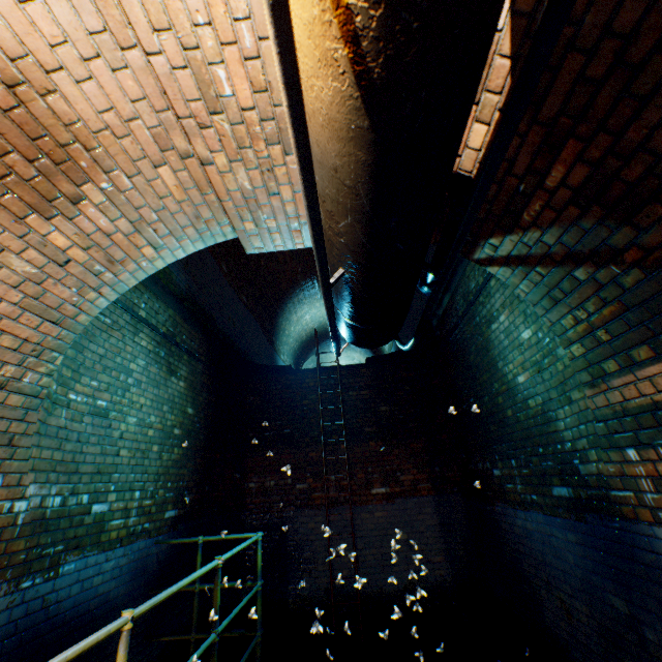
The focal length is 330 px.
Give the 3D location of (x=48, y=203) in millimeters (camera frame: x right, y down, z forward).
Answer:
(-1728, -780, 2021)

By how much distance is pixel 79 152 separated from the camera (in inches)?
75.9

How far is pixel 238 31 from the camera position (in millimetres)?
1541

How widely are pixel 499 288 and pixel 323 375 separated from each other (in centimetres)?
415

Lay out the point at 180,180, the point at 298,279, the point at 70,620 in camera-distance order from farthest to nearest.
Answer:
1. the point at 298,279
2. the point at 70,620
3. the point at 180,180

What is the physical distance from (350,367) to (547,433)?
14.0 feet

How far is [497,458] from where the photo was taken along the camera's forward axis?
4.46 metres

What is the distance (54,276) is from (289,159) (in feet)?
6.02

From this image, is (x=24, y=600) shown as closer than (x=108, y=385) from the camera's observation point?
Yes

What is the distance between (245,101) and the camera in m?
1.83

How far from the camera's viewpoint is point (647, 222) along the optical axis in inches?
62.9

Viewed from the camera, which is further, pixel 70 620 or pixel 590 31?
pixel 70 620

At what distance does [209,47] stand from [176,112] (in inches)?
16.1

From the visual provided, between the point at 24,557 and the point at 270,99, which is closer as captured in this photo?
the point at 270,99

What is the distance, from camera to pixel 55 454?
2957 millimetres

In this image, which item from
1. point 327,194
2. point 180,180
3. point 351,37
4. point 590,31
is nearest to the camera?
point 351,37

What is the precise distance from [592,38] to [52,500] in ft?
15.2

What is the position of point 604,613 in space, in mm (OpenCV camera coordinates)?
(2234, 2310, 2703)

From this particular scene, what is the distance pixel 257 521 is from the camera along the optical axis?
20.1 feet

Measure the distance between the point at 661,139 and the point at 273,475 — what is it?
669 centimetres

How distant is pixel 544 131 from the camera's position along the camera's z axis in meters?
1.66

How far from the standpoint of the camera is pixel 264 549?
596cm

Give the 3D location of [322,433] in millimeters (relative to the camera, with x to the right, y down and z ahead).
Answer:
(-170, 1988, 6395)
